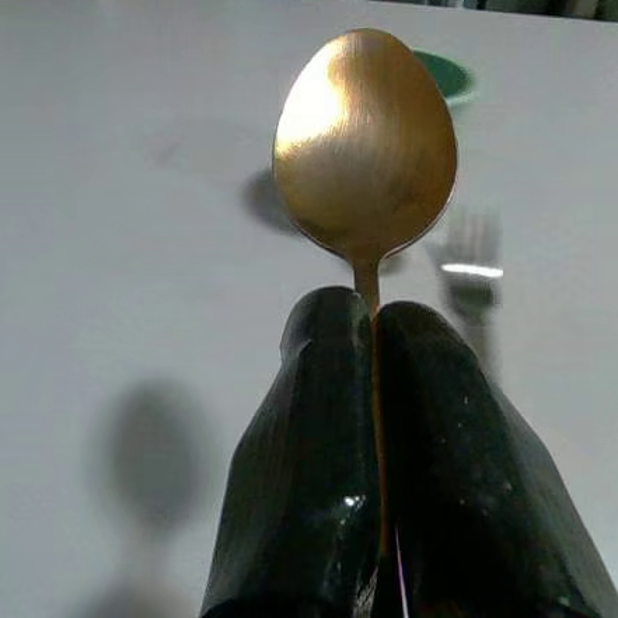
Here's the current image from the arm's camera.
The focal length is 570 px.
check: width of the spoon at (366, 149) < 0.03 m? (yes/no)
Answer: no
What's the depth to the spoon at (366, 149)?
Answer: 12.9 cm
